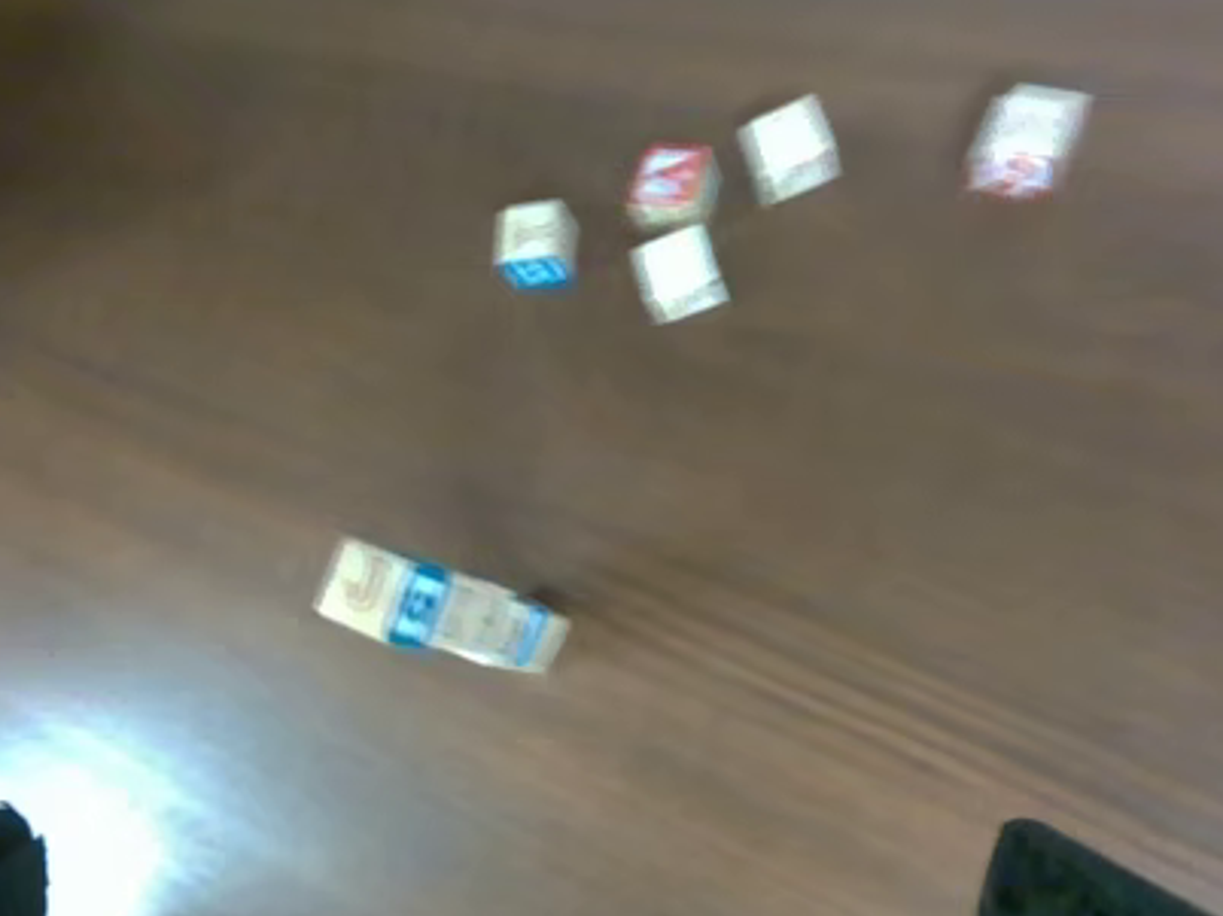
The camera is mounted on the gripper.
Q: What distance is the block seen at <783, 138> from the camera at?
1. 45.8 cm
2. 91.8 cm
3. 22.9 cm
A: 1
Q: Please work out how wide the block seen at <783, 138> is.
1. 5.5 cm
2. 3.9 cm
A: 2
